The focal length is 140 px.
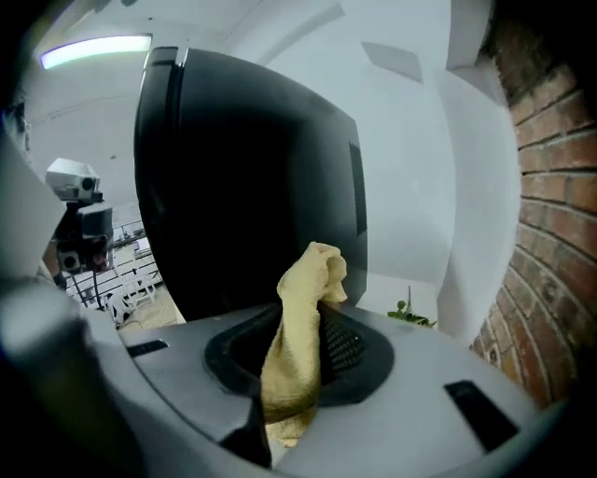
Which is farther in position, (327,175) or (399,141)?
(399,141)

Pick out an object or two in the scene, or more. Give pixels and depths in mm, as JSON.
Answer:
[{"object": "cloth", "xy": [299, 327], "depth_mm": 84}]

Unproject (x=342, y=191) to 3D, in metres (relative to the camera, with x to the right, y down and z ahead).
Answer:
(0.078, -0.077, 0.242)

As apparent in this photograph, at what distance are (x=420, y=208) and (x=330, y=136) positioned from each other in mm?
455

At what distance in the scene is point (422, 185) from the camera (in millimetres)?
402

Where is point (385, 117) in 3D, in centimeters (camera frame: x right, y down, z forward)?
(33.8, -46.2, 40.5)

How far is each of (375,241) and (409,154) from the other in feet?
1.222

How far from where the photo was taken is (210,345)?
39 mm

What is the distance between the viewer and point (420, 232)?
0.439 m

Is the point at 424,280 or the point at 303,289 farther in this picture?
the point at 424,280

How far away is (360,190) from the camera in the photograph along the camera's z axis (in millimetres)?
300

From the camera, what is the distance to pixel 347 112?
49.2 cm

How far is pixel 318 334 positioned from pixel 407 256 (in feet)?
1.873

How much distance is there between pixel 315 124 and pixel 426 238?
548mm

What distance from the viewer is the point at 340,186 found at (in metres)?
0.234

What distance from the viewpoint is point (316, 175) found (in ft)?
0.619

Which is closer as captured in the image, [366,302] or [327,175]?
[327,175]

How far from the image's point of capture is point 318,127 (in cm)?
18.5
